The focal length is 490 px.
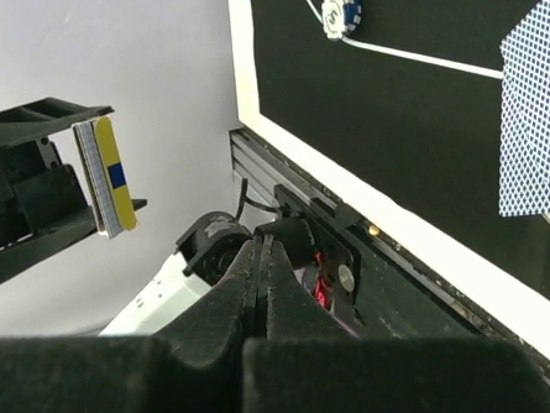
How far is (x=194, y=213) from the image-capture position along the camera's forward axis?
33.05 inches

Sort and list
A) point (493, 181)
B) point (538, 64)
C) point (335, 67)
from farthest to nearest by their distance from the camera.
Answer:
point (335, 67), point (493, 181), point (538, 64)

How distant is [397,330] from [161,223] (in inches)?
19.24

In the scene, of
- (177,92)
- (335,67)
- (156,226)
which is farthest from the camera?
(156,226)

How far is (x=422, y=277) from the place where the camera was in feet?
1.335

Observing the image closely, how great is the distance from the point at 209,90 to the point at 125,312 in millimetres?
376

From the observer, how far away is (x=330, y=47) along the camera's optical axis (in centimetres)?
44.2

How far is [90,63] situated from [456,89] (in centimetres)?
53.6

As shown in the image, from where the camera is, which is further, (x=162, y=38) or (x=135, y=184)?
(x=135, y=184)

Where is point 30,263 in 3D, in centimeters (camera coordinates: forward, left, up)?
(34.3, 17.1, -4.0)

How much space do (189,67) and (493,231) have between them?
54.7cm

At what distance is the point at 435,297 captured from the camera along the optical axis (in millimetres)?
398

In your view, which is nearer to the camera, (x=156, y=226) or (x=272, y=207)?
(x=272, y=207)

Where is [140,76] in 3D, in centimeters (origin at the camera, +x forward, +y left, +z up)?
(70.5, 19.7, 19.1)

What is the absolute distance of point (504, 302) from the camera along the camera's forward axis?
0.318 metres

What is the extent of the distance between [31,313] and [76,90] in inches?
14.70

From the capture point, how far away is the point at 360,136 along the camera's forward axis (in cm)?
43.2

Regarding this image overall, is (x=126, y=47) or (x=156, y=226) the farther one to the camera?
(x=156, y=226)

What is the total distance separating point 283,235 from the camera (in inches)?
21.72

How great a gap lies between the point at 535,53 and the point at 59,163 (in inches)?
13.63

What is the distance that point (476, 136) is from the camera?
30.3cm

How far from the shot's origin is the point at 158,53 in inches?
27.66

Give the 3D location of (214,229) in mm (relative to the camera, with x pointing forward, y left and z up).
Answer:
(522, 65, -24)
